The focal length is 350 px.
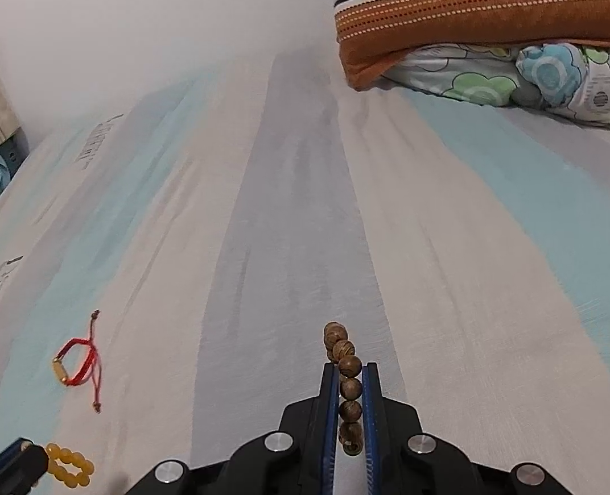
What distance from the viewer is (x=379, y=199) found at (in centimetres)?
37.1

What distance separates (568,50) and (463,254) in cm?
45.5

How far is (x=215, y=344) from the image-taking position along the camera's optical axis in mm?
266

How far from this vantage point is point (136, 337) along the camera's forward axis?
290 millimetres

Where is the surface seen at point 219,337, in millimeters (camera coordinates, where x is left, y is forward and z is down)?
(71, 271, 71)

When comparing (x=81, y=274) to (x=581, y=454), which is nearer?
(x=581, y=454)

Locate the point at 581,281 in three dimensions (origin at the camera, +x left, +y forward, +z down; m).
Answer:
(-0.231, 0.226, 0.022)

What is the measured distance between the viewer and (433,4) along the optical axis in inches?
19.14

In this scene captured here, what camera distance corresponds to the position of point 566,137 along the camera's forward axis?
0.424 metres

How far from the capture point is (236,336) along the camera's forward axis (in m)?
0.268

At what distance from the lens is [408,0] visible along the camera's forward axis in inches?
20.17

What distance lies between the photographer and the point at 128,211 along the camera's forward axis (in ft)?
1.639

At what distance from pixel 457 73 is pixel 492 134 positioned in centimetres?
19.5

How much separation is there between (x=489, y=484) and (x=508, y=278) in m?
0.236

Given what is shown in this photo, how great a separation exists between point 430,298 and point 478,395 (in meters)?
0.087

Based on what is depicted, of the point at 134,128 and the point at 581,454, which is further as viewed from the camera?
the point at 134,128

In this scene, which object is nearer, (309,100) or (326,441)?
(326,441)

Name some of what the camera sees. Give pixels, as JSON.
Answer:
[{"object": "brown wooden bead bracelet", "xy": [347, 390]}]
